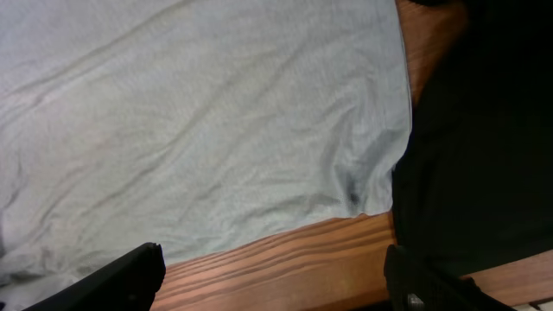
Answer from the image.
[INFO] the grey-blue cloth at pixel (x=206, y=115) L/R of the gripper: left
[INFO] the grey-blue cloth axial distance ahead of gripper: 21.3 cm
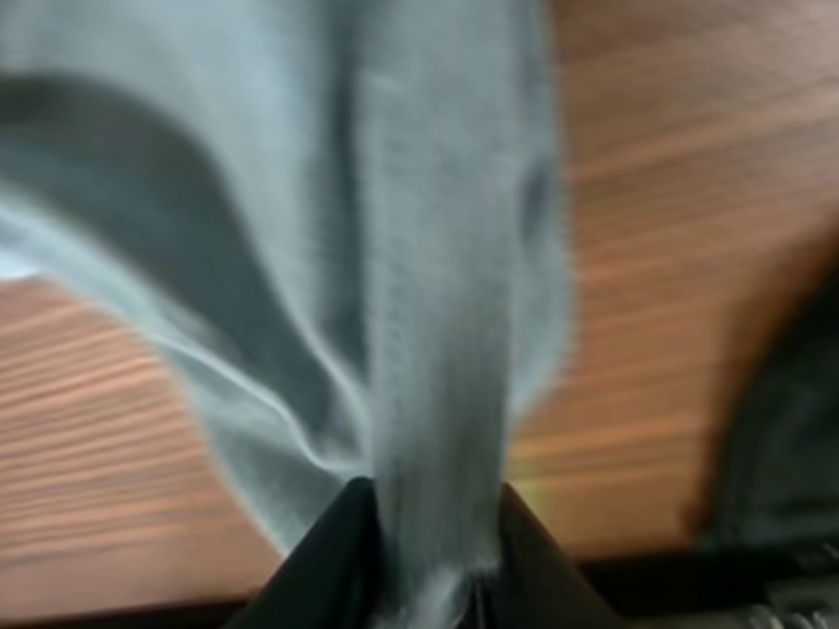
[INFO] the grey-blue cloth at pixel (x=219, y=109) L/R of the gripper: left
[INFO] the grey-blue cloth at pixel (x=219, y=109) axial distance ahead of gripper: 4.8 cm
